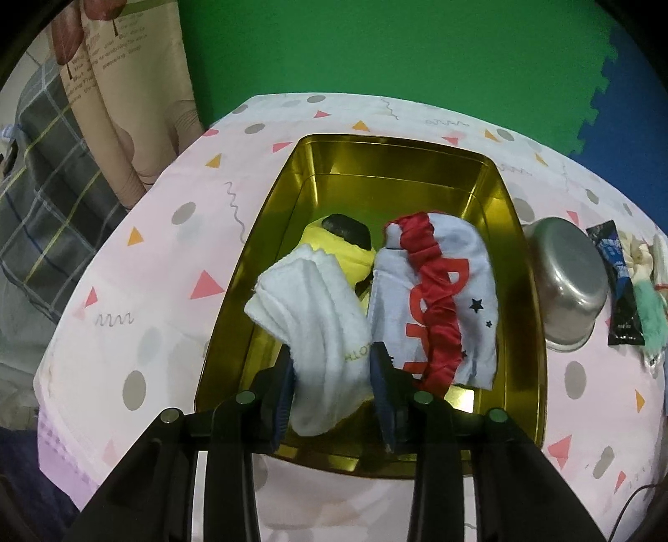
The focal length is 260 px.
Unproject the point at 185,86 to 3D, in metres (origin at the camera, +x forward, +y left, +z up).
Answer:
(0.329, 0.287, 0.385)

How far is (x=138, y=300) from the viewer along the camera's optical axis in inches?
7.30

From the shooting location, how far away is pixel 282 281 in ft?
0.383

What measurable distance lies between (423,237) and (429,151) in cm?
10.5

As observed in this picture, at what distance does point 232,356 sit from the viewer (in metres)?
0.135

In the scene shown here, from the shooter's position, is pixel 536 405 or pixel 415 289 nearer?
pixel 536 405

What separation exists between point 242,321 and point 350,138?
174 millimetres

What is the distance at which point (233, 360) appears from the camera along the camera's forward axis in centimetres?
13.6

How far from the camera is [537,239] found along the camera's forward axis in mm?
148

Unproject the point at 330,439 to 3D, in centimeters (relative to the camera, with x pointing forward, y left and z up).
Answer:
(12.8, 0.1, -8.9)

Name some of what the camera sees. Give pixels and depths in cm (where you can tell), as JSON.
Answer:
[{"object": "dark wrapper", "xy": [618, 288]}, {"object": "steel bowl", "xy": [564, 284]}, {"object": "white folded sock", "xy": [311, 317], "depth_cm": 11.3}, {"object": "gold tin", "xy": [514, 234], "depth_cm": 14.2}, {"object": "red band", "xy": [439, 300]}]

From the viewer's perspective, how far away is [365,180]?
23.1cm

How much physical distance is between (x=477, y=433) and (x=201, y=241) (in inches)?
9.36

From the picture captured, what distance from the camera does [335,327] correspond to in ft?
0.373

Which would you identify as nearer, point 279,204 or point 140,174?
point 279,204

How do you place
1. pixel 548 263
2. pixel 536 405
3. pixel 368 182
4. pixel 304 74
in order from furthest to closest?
pixel 304 74 > pixel 368 182 > pixel 548 263 > pixel 536 405

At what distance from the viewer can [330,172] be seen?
0.233m
